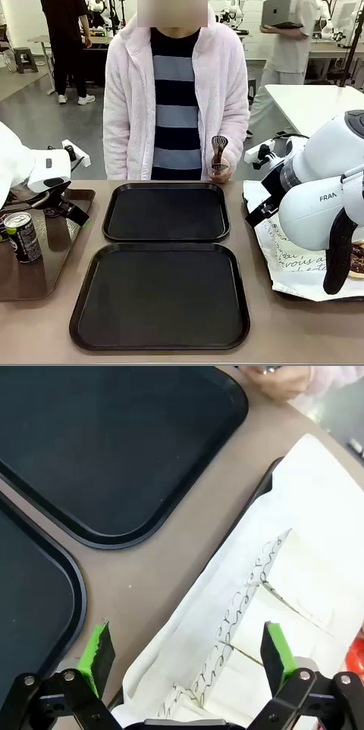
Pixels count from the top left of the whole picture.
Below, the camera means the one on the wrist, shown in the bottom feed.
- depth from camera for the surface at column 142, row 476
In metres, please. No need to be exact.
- 0.26 metres from the camera.
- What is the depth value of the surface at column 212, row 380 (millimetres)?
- Around 300 millimetres.
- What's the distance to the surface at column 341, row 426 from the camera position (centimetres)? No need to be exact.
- Estimated at 139 centimetres.
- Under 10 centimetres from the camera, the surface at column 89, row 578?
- no
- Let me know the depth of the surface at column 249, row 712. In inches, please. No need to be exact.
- I'd estimate 7 inches.
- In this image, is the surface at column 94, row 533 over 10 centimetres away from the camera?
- yes
